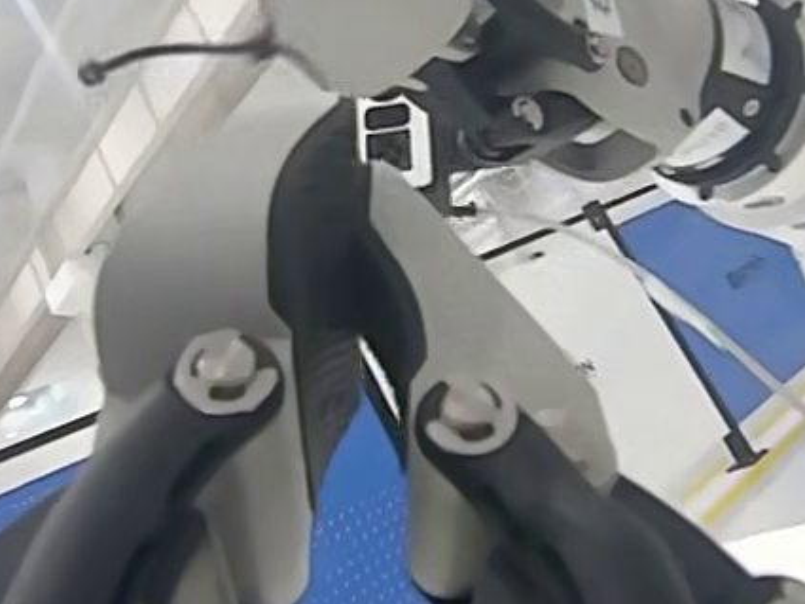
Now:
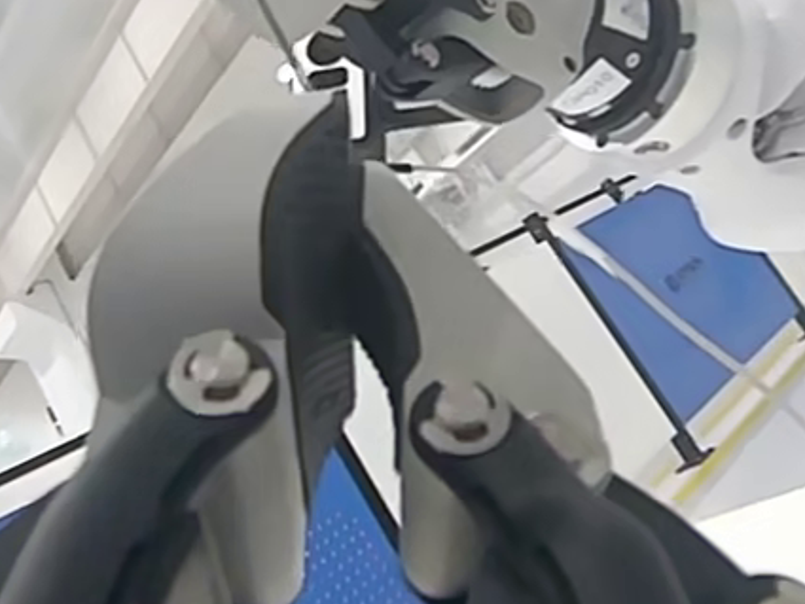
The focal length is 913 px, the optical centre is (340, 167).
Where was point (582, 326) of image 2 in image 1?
[638, 320]
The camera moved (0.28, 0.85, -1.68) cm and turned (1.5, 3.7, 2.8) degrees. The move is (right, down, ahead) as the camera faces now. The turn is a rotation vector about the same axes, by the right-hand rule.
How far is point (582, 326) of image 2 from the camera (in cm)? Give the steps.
Match in image 1: (638, 320)
Lens distortion: small
Without the rotation = (638, 320) rotated by (-1.5, -3.7, -2.8) degrees = (583, 328)
Parallax in y = 328 - 326 = 2 px, too small to triangulate
Depth ≈ 342.2 cm
